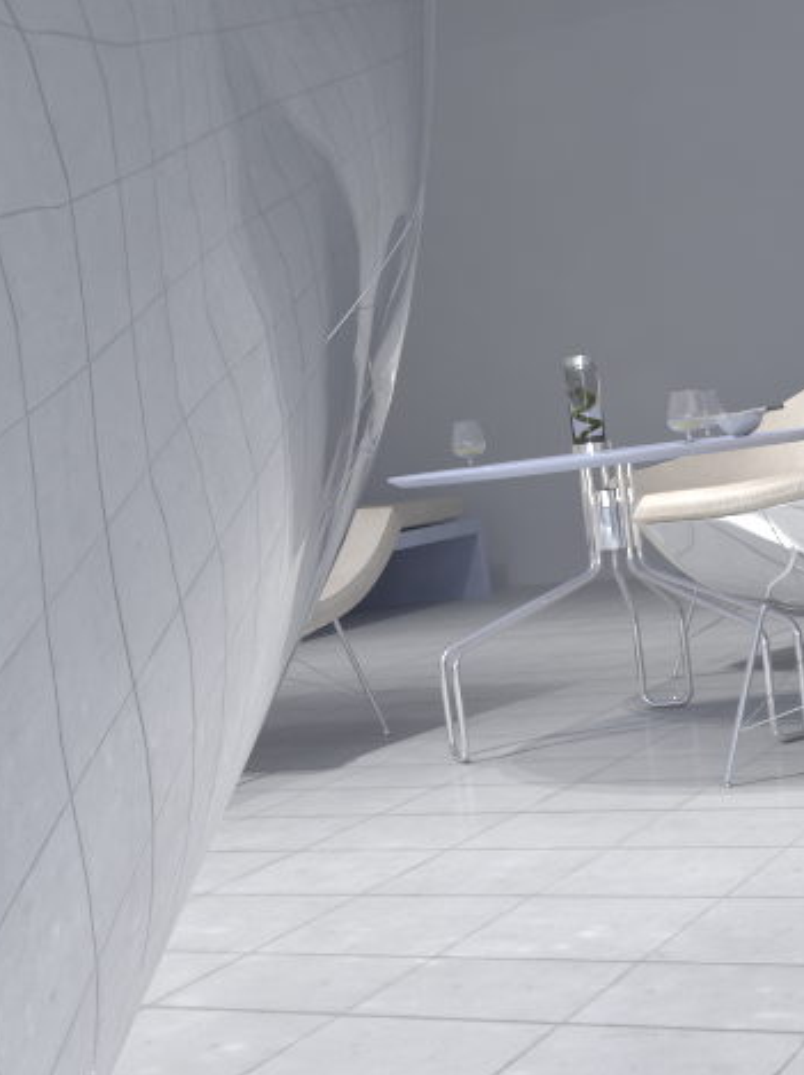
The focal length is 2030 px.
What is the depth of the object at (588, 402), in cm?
383.7
